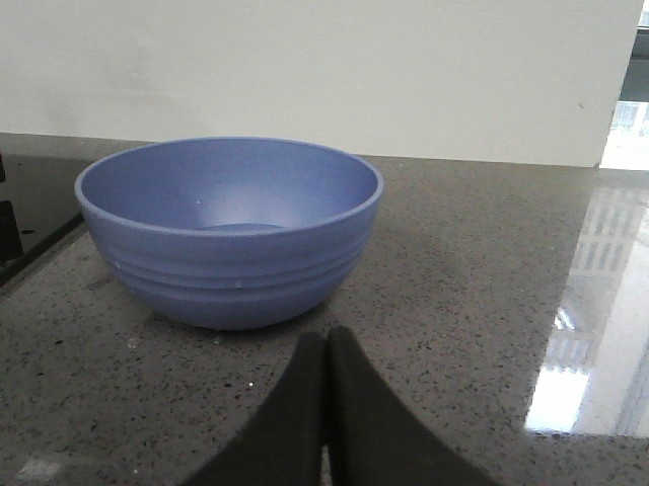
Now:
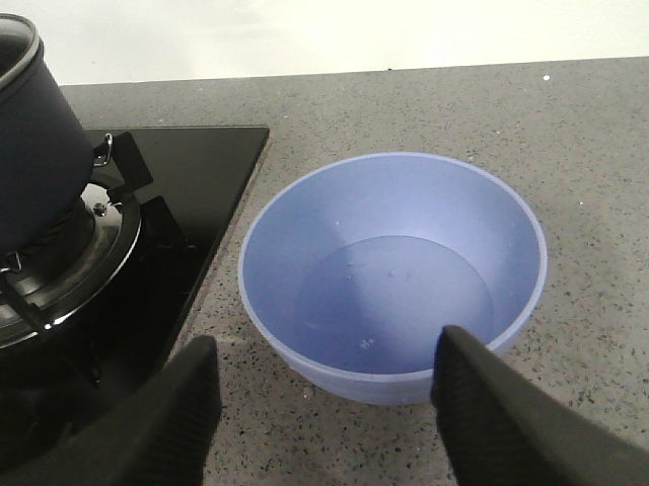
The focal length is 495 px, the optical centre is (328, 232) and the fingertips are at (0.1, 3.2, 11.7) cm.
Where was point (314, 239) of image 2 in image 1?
[171, 211]
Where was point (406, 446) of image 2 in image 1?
[237, 381]
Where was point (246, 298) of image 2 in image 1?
[87, 200]
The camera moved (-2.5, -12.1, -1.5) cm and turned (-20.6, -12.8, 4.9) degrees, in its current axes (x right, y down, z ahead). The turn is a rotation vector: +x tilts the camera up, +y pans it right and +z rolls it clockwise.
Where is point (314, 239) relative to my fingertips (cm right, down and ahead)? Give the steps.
In image 1: (171, 211)
Lens distortion: small
With the camera's turn undone = (171, 211) rotated by (20.6, 12.8, -4.9) degrees = (271, 36)
Parallax in y = 36 - 239 = -203 px
Pixels from centre = 36 - 232 = -196 px
Depth = (focal length * move down - pixels from centre * move ahead) / parallax = (495 * (-12.1) - (-196) * (-1.5)) / (-203) = (-5989.5 - 294) / (-203) = -6283.5 / (-203) = 31.0 cm
Right of the camera = (x - centre x) * depth / focal length = (314 - 328) * 31.0 / 495 = -0.9 cm
Down from the camera = (y - centre y) * depth / focal length = (239 - 232) * 31.0 / 495 = 0.4 cm
From the fingertips = (right, down, depth) - fingertips = (-0.9, 0.4, 31.0) - (0.1, 3.2, 11.7) = (-1.0, -2.8, 19.3) cm
Is that point where the fingertips would close? no
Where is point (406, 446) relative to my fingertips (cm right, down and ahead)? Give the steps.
In image 1: (237, 381)
Lens distortion: small
With the camera's turn undone = (237, 381) rotated by (20.6, 12.8, -4.9) degrees = (356, 200)
Parallax in y = 200 - 446 = -246 px
Pixels from centre = 200 - 232 = -32 px
Depth = (focal length * move down - pixels from centre * move ahead) / parallax = (495 * (-12.1) - (-32) * (-1.5)) / (-246) = (-5989.5 - 48) / (-246) = -6037.5 / (-246) = 24.5 cm
Right of the camera ~ 3.8 cm
Down from the camera ~ 10.5 cm
From the fingertips = (right, down, depth) - fingertips = (3.8, 10.5, 24.5) - (0.1, 3.2, 11.7) = (3.7, 7.3, 12.8) cm
Is that point where the fingertips would close? no
